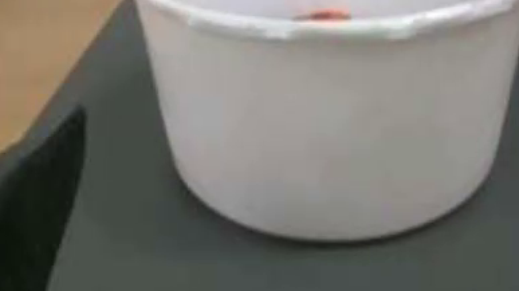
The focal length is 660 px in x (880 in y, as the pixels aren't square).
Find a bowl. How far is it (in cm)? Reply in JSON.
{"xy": [339, 69], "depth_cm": 25.9}
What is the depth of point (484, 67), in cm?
28.5
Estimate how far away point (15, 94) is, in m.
0.460
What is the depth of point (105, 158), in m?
0.382
